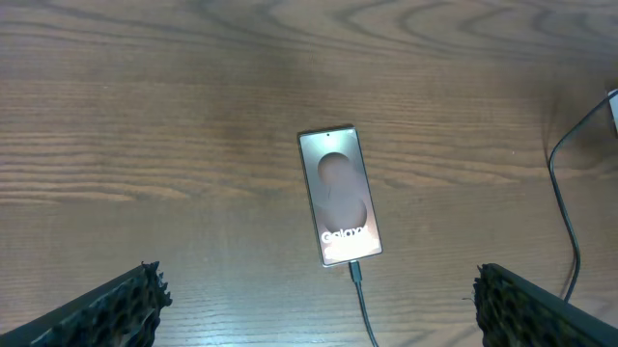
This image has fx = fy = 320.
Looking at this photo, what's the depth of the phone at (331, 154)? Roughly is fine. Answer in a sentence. The camera sees the phone at (331, 154) at a depth of 39 cm.
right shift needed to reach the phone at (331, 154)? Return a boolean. True
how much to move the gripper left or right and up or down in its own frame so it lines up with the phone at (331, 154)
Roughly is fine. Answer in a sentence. Aligning the claw with the phone at (331, 154) in the end effector's frame takes 2 cm right and 8 cm down.
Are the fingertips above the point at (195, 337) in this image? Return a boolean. True.
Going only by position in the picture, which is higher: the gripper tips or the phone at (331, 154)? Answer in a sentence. The phone at (331, 154) is higher in the picture.
